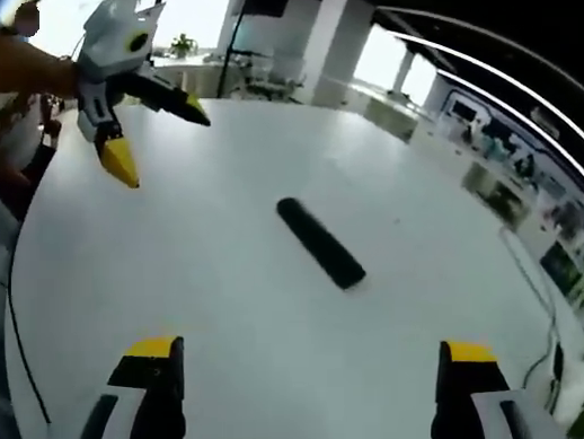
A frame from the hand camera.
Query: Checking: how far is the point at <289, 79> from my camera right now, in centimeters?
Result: Around 270.2 cm.
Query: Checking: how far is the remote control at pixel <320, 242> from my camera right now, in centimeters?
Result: Around 29.0 cm.
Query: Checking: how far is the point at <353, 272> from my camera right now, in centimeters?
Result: Around 26.1 cm.
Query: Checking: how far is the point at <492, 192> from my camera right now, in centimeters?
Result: Around 256.0 cm.
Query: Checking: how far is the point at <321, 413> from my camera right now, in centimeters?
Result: Around 14.5 cm.
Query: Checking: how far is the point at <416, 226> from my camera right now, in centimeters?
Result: Around 39.8 cm.
